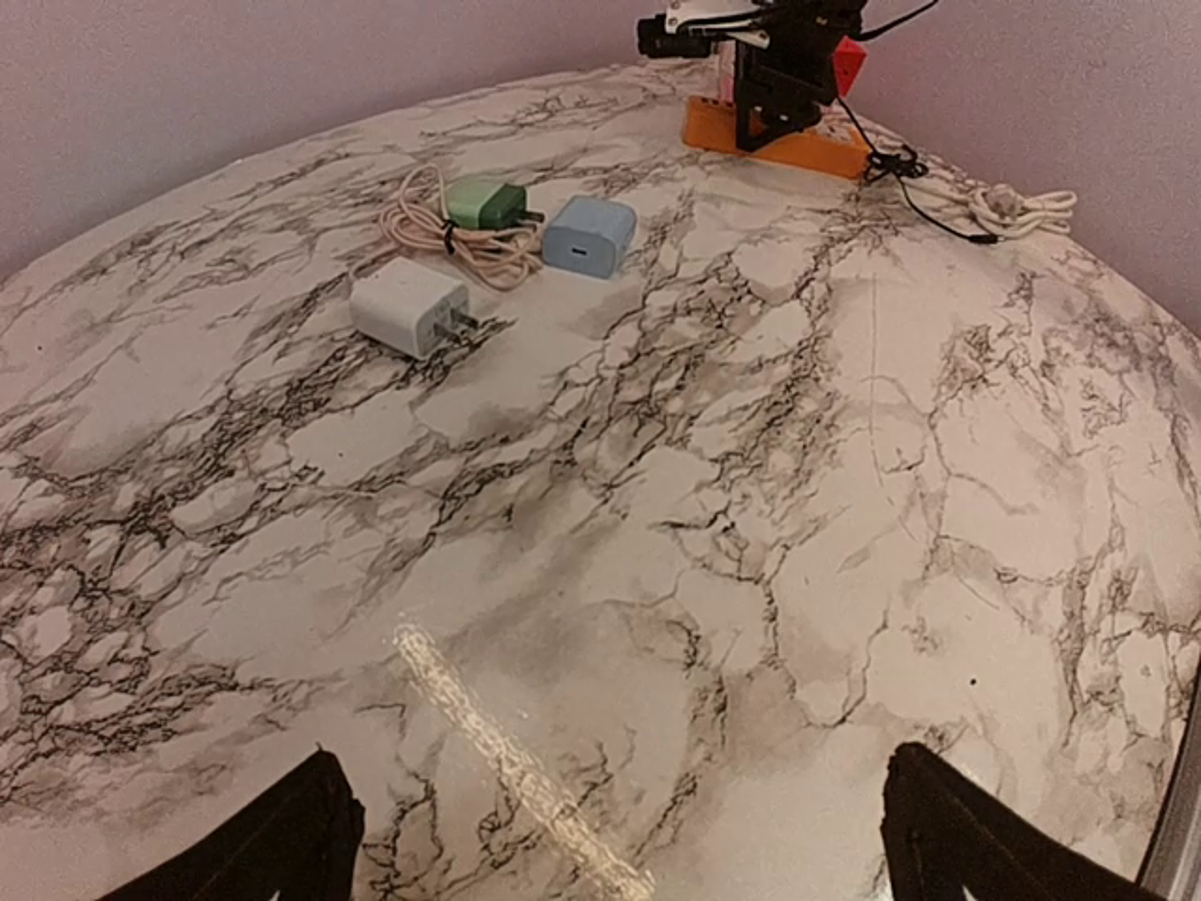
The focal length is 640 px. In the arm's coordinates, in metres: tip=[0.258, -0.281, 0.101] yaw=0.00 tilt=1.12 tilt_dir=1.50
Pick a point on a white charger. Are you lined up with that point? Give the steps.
White charger: at (406, 305)
Going straight down, the gripper lands at: (580, 843)
Error right in the picture: about -0.084 m
Error up in the picture: about 0.209 m
Picture right, in the arm's axes = (cos(yaw), sin(yaw)) = (cos(0.00), sin(0.00)) = (1.000, 0.000)
Picture up, in the arm's axes = (-sin(yaw), cos(yaw)) = (0.000, 1.000)
Move = error right * picture right + error up * picture up = -0.084 * (1.000, 0.000) + 0.209 * (0.000, 1.000) = (-0.084, 0.209) m
New position = tip + move = (0.258, -0.281) + (-0.084, 0.209) = (0.174, -0.072) m
Distance to move = sqrt((-0.084)^2 + 0.209^2) = 0.225 m
Lined up (within 0.02 m)? 0.225 >= 0.02, so no
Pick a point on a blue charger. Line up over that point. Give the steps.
Blue charger: at (590, 235)
Going straight down, the gripper lands at: (580, 843)
Error right in the picture: about -0.002 m
Error up in the picture: about 0.280 m
Picture right, in the arm's axes = (cos(yaw), sin(yaw)) = (cos(0.00), sin(0.00)) = (1.000, 0.000)
Picture up, in the arm's axes = (-sin(yaw), cos(yaw)) = (0.000, 1.000)
Move = error right * picture right + error up * picture up = -0.002 * (1.000, 0.000) + 0.280 * (0.000, 1.000) = (-0.002, 0.280) m
New position = tip + move = (0.258, -0.281) + (-0.002, 0.280) = (0.256, -0.001) m
Distance to move = sqrt((-0.002)^2 + 0.280^2) = 0.280 m
Lined up to begin with (within 0.02 m)? 0.280 >= 0.02, so no
